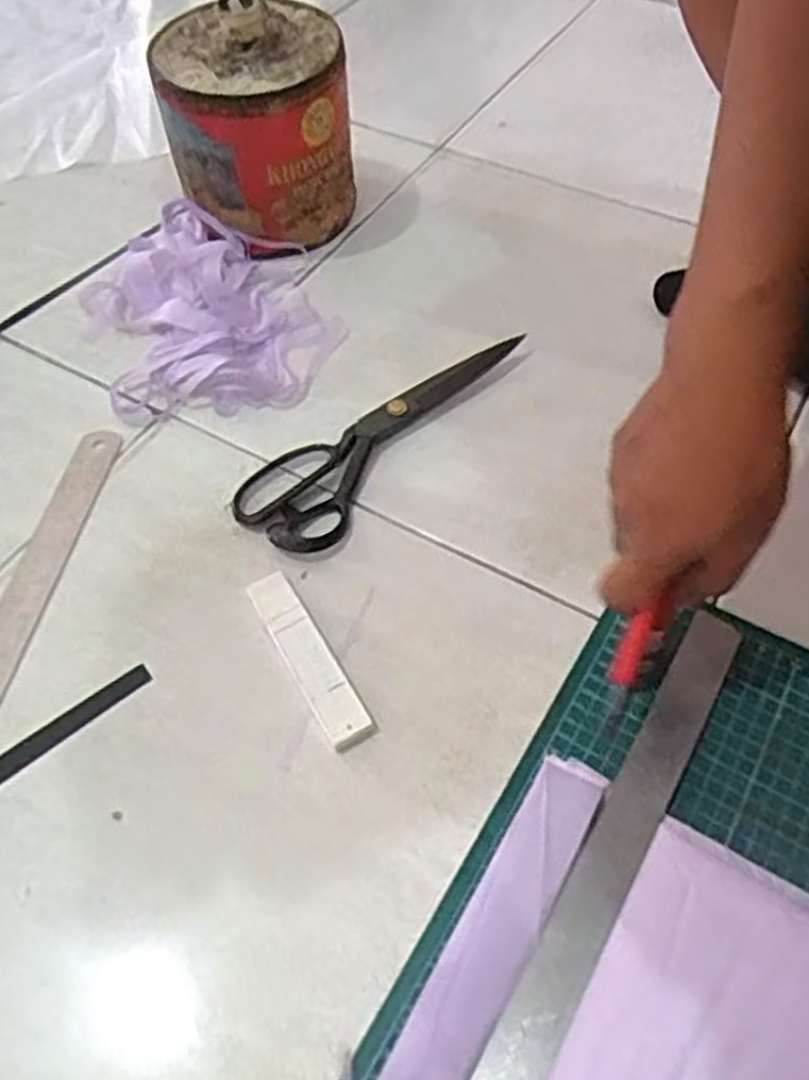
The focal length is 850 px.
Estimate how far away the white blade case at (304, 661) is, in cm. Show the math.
Edge pixels: (263, 577), (356, 744)
Actual size ≈ 11.1 cm
Size in pixels = √((356 - 263)² + (744 - 577)²) = 191 px
Depth = focal length × actual size / size in pixels = 850 × 11.1 / 191 = 49.4 cm
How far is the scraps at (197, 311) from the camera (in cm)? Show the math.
Edge pixels: (128, 247), (296, 404)
Actual size ≈ 18.0 cm
Size in pixels = √((296 - 128)² + (404 - 247)²) = 230 px
Depth = focal length × actual size / size in pixels = 850 × 18.0 / 230 = 66.5 cm
